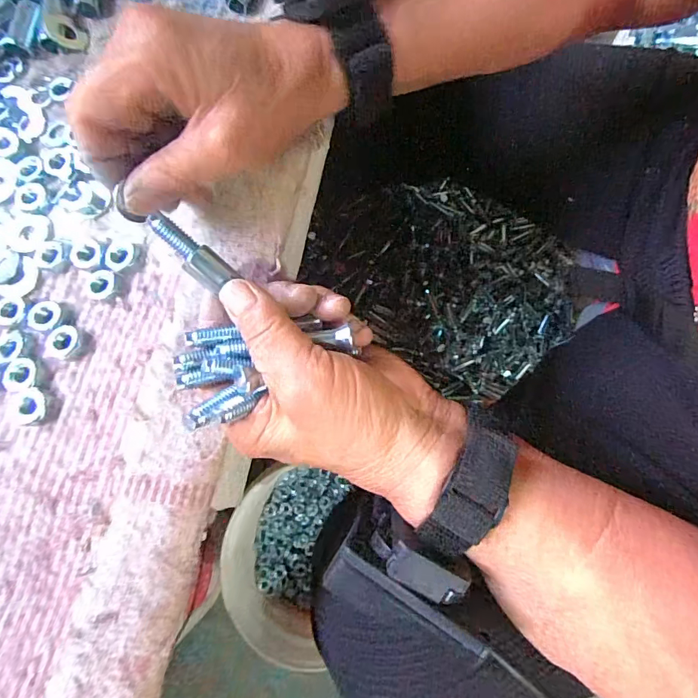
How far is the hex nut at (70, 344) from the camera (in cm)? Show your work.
Endpoints: (44, 342), (90, 342)
True size ≈ 2.3 cm
Size in the image = 90 - 44 = 46 px
Focal length ≈ 420 px
Depth = focal length × true size / size in the image = 420 × 2.3 / 46 = 21.0 cm
